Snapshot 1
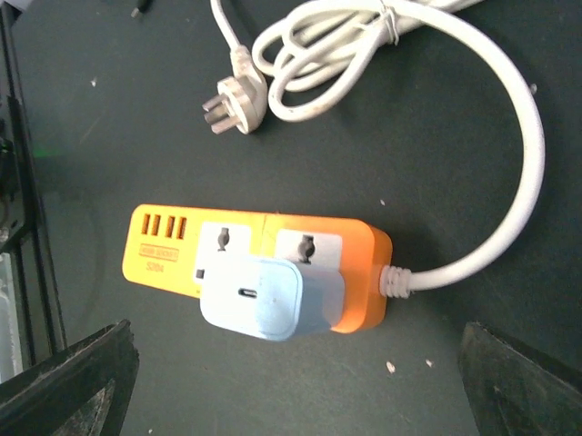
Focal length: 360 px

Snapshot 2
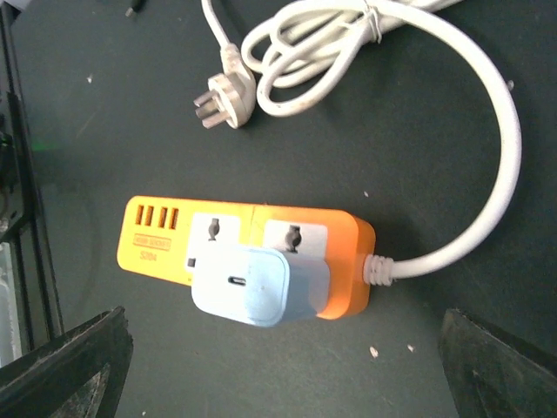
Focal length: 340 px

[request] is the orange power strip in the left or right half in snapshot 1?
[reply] left
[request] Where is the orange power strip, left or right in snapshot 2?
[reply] left
